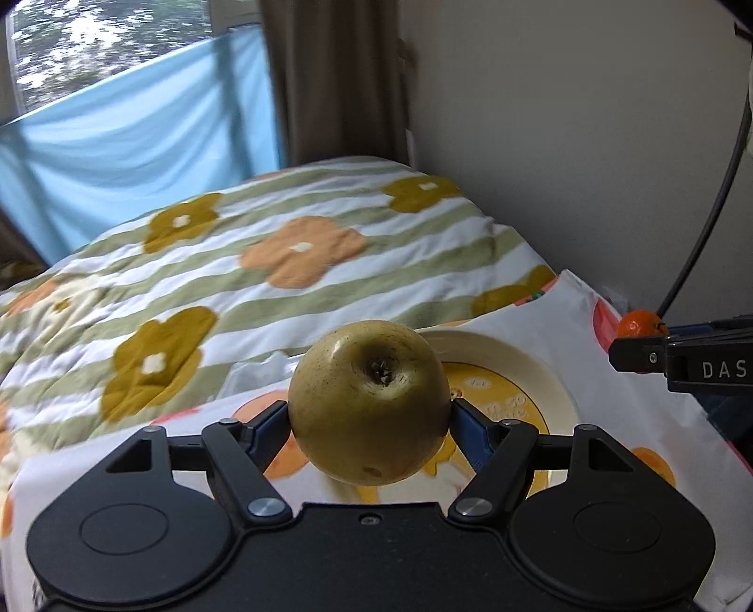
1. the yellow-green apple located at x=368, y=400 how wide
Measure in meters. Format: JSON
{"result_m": 0.060}
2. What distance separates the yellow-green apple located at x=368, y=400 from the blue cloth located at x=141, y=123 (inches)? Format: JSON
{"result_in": 58.6}
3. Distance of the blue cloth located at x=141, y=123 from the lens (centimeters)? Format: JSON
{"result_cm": 97.7}
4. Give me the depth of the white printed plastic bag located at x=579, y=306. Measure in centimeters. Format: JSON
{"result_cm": 33.6}
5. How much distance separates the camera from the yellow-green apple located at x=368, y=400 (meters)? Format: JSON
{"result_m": 0.114}
